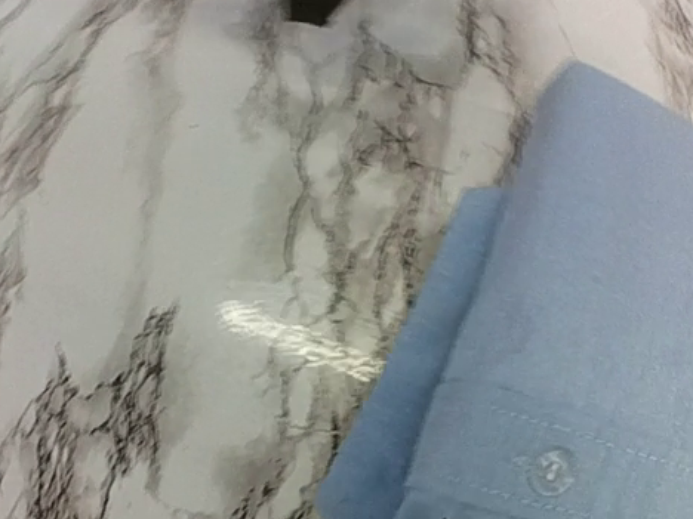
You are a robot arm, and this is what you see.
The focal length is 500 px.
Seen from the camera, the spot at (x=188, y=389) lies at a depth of 175 millimetres.
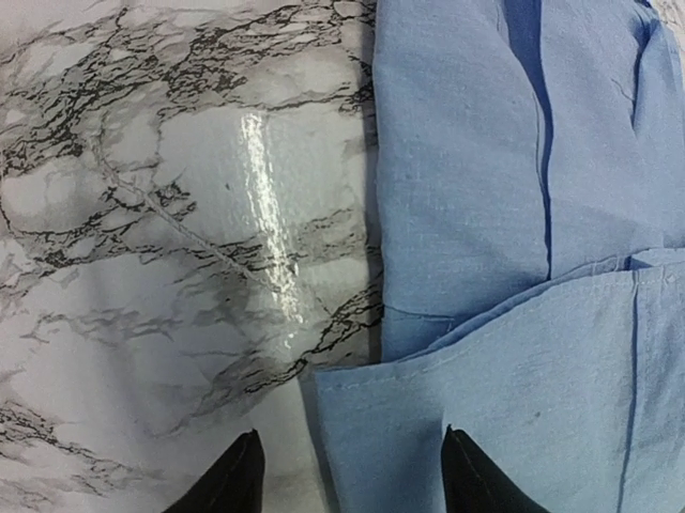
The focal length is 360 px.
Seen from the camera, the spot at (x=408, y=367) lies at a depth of 97 millimetres.
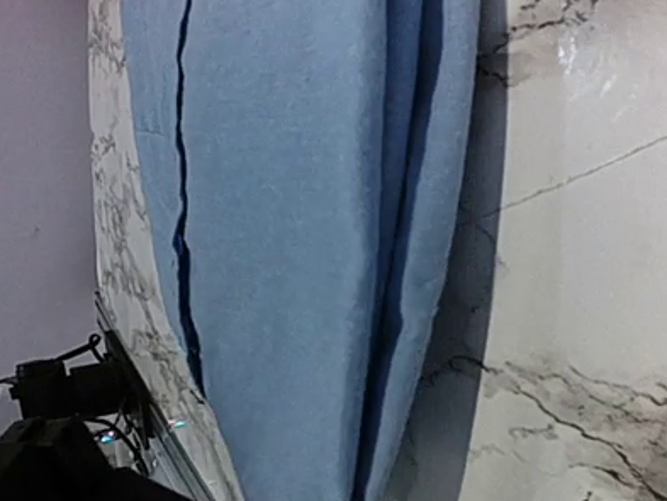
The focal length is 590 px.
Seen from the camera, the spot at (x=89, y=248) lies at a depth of 769 millimetres.
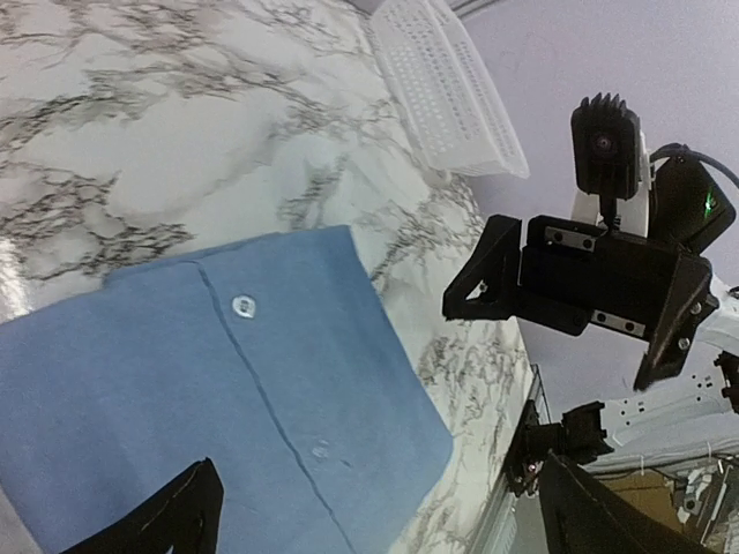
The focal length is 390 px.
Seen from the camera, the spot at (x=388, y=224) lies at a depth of 392 millimetres.
